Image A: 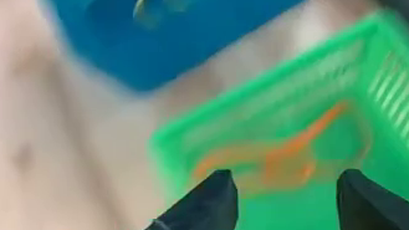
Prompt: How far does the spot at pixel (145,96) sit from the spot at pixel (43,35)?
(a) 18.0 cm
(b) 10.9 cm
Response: b

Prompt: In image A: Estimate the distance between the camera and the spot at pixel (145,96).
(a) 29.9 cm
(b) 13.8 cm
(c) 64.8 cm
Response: a

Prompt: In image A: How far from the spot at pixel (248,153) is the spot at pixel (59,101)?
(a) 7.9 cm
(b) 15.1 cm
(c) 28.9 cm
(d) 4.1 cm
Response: b

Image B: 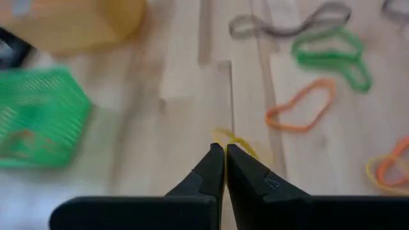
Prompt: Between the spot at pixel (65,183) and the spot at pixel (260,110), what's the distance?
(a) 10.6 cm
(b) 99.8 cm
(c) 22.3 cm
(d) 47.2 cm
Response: c

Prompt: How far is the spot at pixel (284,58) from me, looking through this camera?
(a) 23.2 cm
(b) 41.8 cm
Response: a

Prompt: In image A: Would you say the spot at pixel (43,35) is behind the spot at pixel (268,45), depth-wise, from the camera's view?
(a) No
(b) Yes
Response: b

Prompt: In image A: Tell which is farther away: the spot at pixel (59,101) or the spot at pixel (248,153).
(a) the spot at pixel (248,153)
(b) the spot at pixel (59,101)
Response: b

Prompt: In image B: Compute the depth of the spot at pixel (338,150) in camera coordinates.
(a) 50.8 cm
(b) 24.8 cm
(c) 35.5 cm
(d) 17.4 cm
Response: d

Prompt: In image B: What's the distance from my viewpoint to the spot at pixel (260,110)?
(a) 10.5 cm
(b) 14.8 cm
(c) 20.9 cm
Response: c

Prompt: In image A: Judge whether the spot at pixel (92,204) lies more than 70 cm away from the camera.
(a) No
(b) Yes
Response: a

